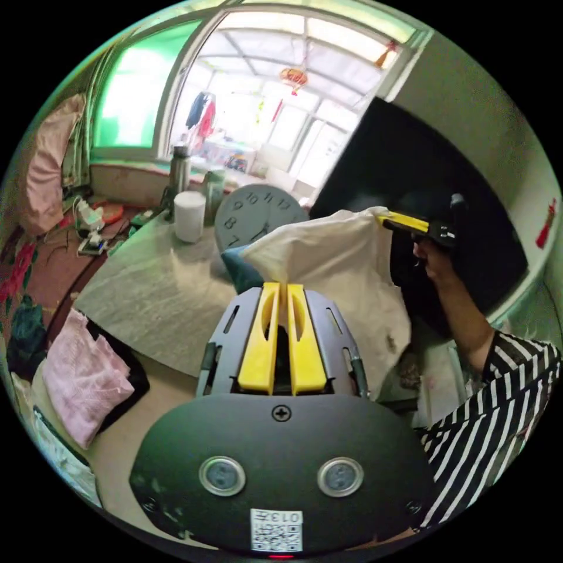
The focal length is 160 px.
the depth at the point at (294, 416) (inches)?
Roughly 1.7 inches.

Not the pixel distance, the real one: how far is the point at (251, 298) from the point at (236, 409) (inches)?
Roughly 2.7 inches.

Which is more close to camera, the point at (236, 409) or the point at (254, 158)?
The point at (236, 409).

